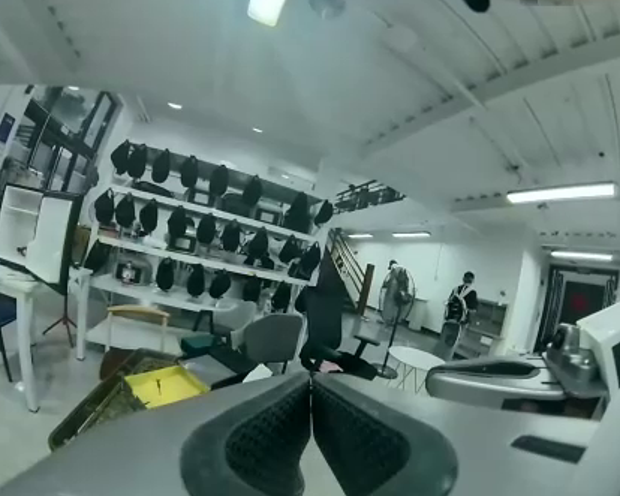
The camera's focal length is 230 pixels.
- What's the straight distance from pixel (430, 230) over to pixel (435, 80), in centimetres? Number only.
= 418.4
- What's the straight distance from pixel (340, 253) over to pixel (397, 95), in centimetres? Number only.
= 437.6
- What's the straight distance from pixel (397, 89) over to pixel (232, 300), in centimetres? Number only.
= 248.1
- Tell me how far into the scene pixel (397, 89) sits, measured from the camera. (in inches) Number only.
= 69.9
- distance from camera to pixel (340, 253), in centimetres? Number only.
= 592.9
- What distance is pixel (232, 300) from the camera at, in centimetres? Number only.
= 202.9
